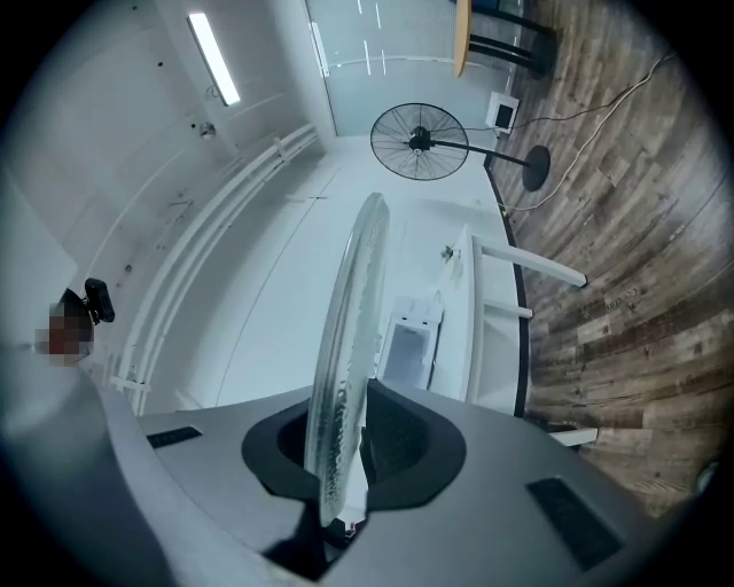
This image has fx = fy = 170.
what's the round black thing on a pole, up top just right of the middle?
it's a standing fan with a wire cage.
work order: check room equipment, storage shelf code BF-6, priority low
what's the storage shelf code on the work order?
the storage shelf code is BF-6.
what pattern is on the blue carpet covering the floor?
no blue carpet, it's brown wood-look planks
Is the camera more than 4 ft away from the surface at (440,358)?
nope
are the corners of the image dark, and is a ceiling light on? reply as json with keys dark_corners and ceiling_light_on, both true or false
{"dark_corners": true, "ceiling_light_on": true}
What's the camera's distance to the surface at (252,166), in feet? Leave out the unit.
4.7
Quick one: depth of the surface at (249,368), in feet? Leave out the unit.
3.6
What depth does the camera see the point near (405,342) at, in feet? Leave out the unit.
2.8
